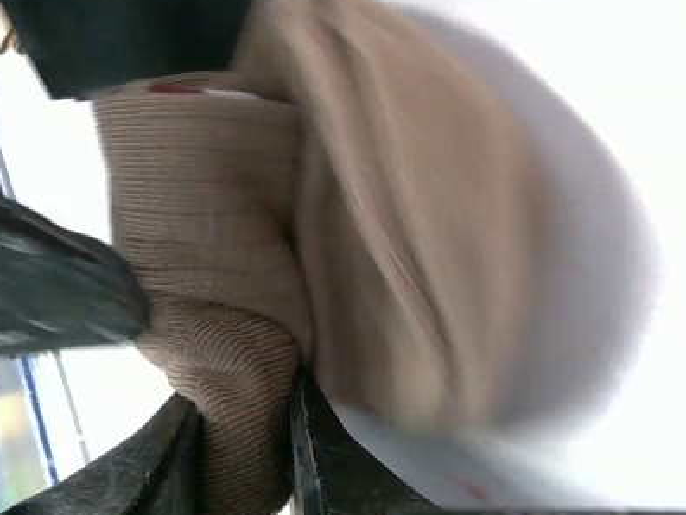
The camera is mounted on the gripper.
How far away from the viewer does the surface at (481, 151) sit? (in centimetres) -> The camera is 10.6 cm from the surface at (481, 151).
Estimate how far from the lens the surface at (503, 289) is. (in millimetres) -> Estimated at 107 mm.
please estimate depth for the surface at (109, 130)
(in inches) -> Roughly 4.9 in from the viewpoint.
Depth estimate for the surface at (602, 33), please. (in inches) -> About 3.6 in.
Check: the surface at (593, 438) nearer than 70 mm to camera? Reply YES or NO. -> NO
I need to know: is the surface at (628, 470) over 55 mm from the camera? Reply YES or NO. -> YES
